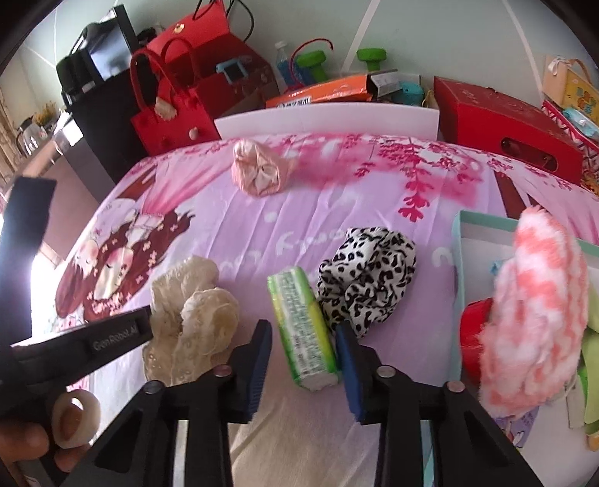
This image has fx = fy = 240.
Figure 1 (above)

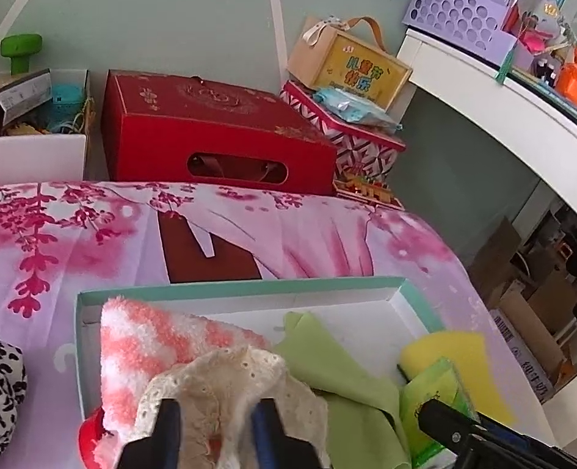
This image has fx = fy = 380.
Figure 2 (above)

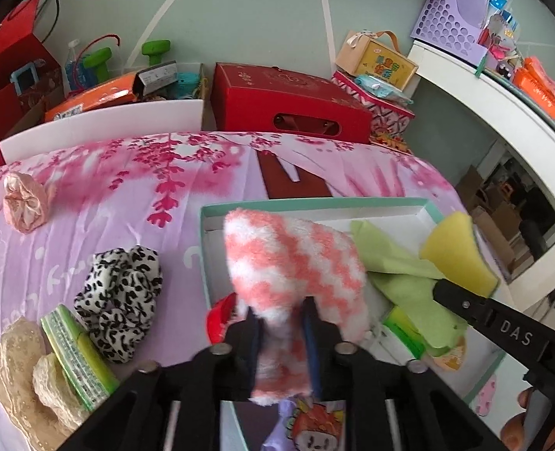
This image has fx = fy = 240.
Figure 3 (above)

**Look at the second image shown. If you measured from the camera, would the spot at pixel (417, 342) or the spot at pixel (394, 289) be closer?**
The spot at pixel (417, 342)

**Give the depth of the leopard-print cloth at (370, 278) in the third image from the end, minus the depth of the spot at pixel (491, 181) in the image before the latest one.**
-1.171 metres

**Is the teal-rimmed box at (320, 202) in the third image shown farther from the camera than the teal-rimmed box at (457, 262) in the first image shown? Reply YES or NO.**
YES

